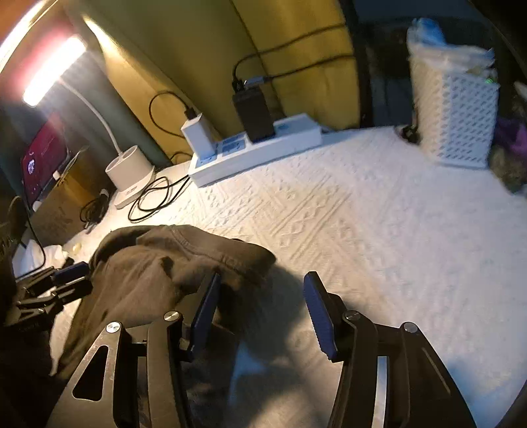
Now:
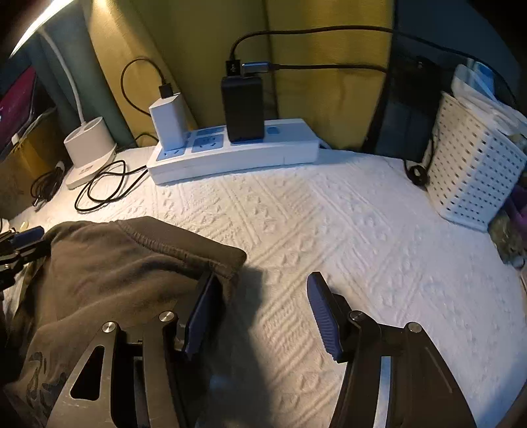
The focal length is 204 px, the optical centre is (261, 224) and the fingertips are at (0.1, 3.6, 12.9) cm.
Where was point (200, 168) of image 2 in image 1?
[232, 167]
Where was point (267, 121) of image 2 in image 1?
[276, 121]
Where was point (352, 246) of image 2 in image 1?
[357, 196]
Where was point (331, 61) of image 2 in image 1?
[311, 61]
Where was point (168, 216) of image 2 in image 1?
[212, 206]
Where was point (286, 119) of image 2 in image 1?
[291, 116]
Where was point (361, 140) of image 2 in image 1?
[356, 118]
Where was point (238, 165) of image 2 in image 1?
[261, 159]
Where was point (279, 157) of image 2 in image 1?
[290, 147]
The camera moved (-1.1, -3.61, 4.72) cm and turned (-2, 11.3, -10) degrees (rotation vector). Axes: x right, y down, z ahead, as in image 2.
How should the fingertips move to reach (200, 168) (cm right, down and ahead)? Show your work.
In image 1: (232, 167)
Lens distortion: small
Corrected for the turn = (232, 167) rotated by (2, -11.3, 10) degrees = (201, 148)
Disparity in y = 148 − 168 = -20 px
Pixels from centre = 148 − 224 = -76 px
Depth = (focal length × move down − pixels from centre × move ahead) / disparity = (204 × (-3.61) − (-76) × 4.72) / (-20) = (-736.44 − (-358.72)) / (-20) = -377.72 / (-20) = 18.9 cm
Right of the camera ≈ -6.0 cm
Down from the camera ≈ -5.6 cm
From the fingertips = (right, down, depth) − fingertips = (-6.0, -5.6, 18.9) − (0.1, 3.6, 12.9) = (-6.1, -9.2, 6.0) cm
Between the fingers? no
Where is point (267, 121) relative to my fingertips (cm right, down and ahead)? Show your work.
In image 1: (276, 121)
Lens distortion: too large to triangulate
Estimated depth ≈ 22.7 cm
Right of the camera ≈ 0.7 cm
Down from the camera ≈ -12.7 cm
From the fingertips = (right, down, depth) − fingertips = (0.7, -12.7, 22.7) − (0.1, 3.6, 12.9) = (0.6, -16.3, 9.8) cm
Between the fingers? no
